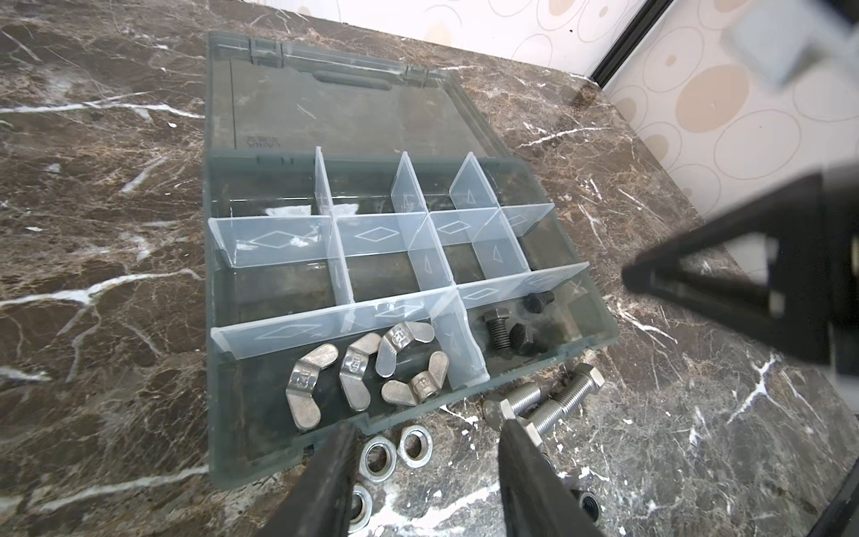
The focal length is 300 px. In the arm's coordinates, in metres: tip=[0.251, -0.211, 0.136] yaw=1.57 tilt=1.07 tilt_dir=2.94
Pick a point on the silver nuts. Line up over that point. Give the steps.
Silver nuts: pixel (367, 460)
Where the gripper would land: (356, 460)
Offset right in the picture ≈ 0.006 m
Offset up in the picture ≈ -0.001 m
Picture right, in the arm's axes = (cos(yaw), sin(yaw)) = (cos(1.57), sin(1.57)) = (0.001, 1.000)
Picture up, in the arm's axes = (-sin(yaw), cos(yaw)) = (-1.000, 0.001)
Move = offset right * picture right + offset up * picture up = 0.006 * (0.001, 1.000) + (-0.001) * (-1.000, 0.001) = (0.001, 0.006) m
Target = tip + move = (0.251, -0.211) + (0.001, 0.006) = (0.252, -0.205) m
Distance to move = sqrt(0.001^2 + 0.006^2) = 0.006 m
Already lined up (within 0.02 m)? 0.006 < 0.02, so yes
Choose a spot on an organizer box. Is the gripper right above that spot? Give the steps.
Organizer box: pixel (251, 442)
Where the gripper would land: (356, 460)
Offset right in the picture ≈ -0.064 m
Offset up in the picture ≈ 0.008 m
Picture right, in the arm's axes = (cos(yaw), sin(yaw)) = (cos(1.57), sin(1.57)) = (0.001, 1.000)
Picture up, in the arm's axes = (-sin(yaw), cos(yaw)) = (-1.000, 0.001)
Move = offset right * picture right + offset up * picture up = -0.064 * (0.001, 1.000) + 0.008 * (-1.000, 0.001) = (-0.008, -0.064) m
Target = tip + move = (0.251, -0.211) + (-0.008, -0.064) = (0.243, -0.275) m
Distance to move = sqrt((-0.008)^2 + (-0.064)^2) = 0.064 m
Lined up (within 0.02 m)? 0.064 >= 0.02, so no
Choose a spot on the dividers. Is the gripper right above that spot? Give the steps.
Dividers: pixel (436, 274)
Where the gripper would land: (356, 460)
Offset right in the picture ≈ 0.042 m
Offset up in the picture ≈ 0.115 m
Picture right, in the arm's axes = (cos(yaw), sin(yaw)) = (cos(1.57), sin(1.57)) = (0.001, 1.000)
Picture up, in the arm's axes = (-sin(yaw), cos(yaw)) = (-1.000, 0.001)
Move = offset right * picture right + offset up * picture up = 0.042 * (0.001, 1.000) + 0.115 * (-1.000, 0.001) = (-0.115, 0.042) m
Target = tip + move = (0.251, -0.211) + (-0.115, 0.042) = (0.136, -0.169) m
Distance to move = sqrt((-0.115)^2 + 0.042^2) = 0.122 m
Lined up (within 0.02 m)? 0.122 >= 0.02, so no
